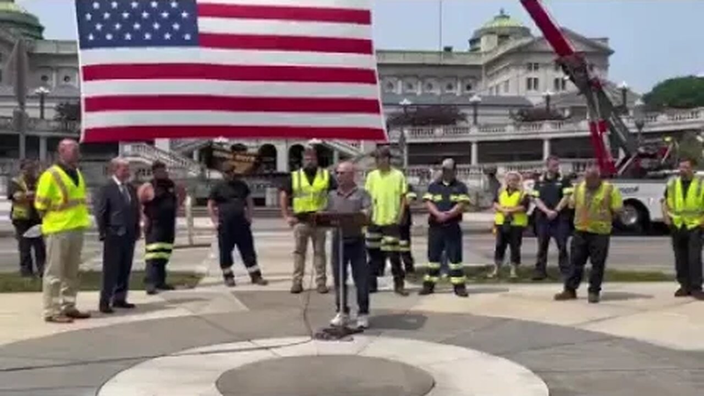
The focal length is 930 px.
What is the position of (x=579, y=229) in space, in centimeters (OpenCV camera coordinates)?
(273, 37, 1109)

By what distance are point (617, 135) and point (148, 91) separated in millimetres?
20423

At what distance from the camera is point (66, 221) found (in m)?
9.49

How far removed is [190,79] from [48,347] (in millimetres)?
4018

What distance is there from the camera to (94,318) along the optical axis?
381 inches

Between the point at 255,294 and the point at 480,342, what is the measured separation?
3872 millimetres

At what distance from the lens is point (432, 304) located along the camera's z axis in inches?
419

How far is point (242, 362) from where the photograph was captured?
7.54 m

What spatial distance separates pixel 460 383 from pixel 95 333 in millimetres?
3787

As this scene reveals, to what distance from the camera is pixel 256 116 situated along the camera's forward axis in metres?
11.2

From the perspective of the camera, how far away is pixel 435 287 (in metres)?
12.0

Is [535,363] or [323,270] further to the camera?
[323,270]

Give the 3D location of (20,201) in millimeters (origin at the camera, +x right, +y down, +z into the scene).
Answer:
(-4863, 52, 13578)

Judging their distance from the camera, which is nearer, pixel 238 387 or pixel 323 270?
pixel 238 387

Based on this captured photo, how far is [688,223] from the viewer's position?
1152 cm

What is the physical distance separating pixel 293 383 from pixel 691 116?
7680 centimetres

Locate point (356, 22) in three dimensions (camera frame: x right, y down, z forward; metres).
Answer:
(0.05, -2.18, 11.55)

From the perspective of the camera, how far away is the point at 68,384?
6.82 meters

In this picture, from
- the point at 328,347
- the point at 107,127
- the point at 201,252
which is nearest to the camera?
the point at 328,347

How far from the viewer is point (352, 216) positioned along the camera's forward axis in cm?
873

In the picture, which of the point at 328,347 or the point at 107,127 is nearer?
the point at 328,347

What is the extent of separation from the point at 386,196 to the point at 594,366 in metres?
4.32

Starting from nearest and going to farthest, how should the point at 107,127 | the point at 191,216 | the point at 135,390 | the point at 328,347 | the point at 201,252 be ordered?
1. the point at 135,390
2. the point at 328,347
3. the point at 107,127
4. the point at 201,252
5. the point at 191,216
